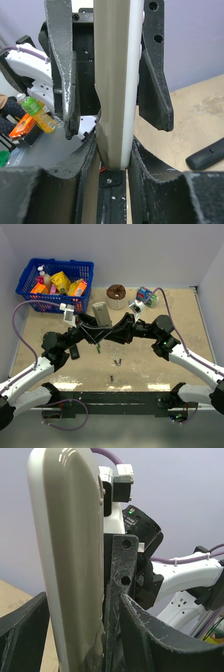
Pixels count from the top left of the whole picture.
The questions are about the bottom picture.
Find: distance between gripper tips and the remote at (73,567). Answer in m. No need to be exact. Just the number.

0.07

